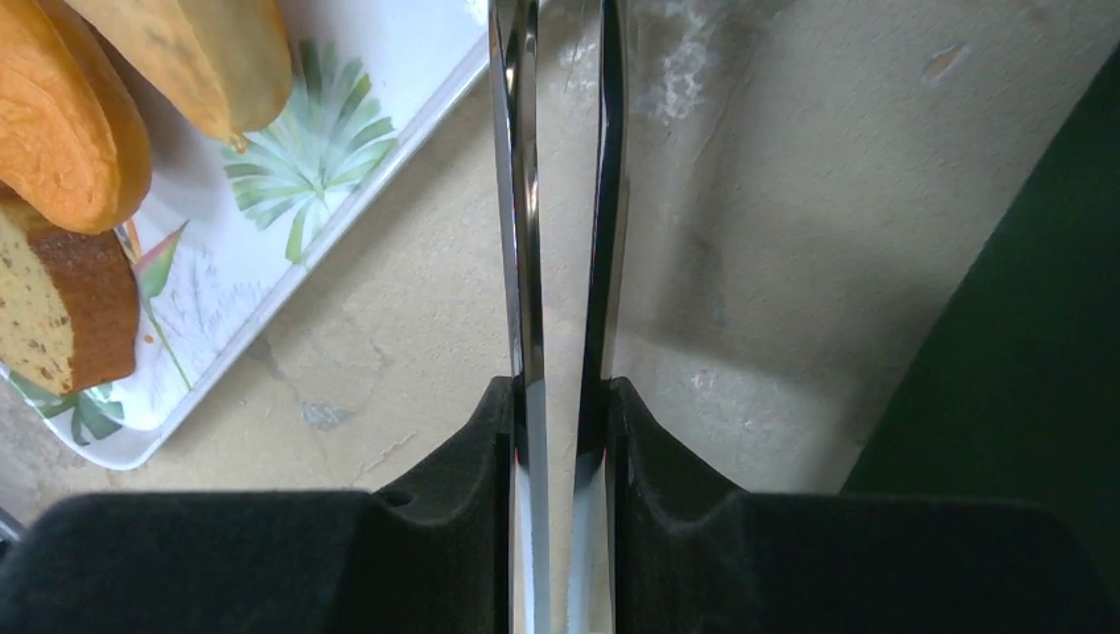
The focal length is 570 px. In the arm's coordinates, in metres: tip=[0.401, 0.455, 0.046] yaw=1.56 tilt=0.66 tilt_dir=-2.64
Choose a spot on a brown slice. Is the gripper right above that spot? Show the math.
Brown slice: pixel (68, 284)
Going straight down, the gripper lands at: (595, 351)
Error right in the picture ≈ -0.192 m
Error up in the picture ≈ 0.013 m
Picture right, in the arm's axes = (cos(yaw), sin(yaw)) = (cos(1.56), sin(1.56)) = (0.011, 1.000)
Picture up, in the arm's axes = (-sin(yaw), cos(yaw)) = (-1.000, 0.011)
Move = error right × picture right + error up × picture up = -0.192 × (0.011, 1.000) + 0.013 × (-1.000, 0.011) = (-0.015, -0.192) m
New position = tip + move = (0.401, 0.455) + (-0.015, -0.192) = (0.386, 0.263) m
Length of the move = √((-0.015)² + (-0.192)²) = 0.193 m
Lined up (within 0.02 m)? 0.193 ≥ 0.02, so no
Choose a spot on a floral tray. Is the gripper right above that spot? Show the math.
Floral tray: pixel (239, 223)
Going straight down, the gripper lands at: (595, 351)
Error right in the picture ≈ -0.125 m
Error up in the picture ≈ 0.035 m
Picture right, in the arm's axes = (cos(yaw), sin(yaw)) = (cos(1.56), sin(1.56)) = (0.011, 1.000)
Picture up, in the arm's axes = (-sin(yaw), cos(yaw)) = (-1.000, 0.011)
Move = error right × picture right + error up × picture up = -0.125 × (0.011, 1.000) + 0.035 × (-1.000, 0.011) = (-0.036, -0.125) m
New position = tip + move = (0.401, 0.455) + (-0.036, -0.125) = (0.365, 0.330) m
Length of the move = √((-0.036)² + (-0.125)²) = 0.130 m
Lined up (within 0.02 m)? 0.130 ≥ 0.02, so no
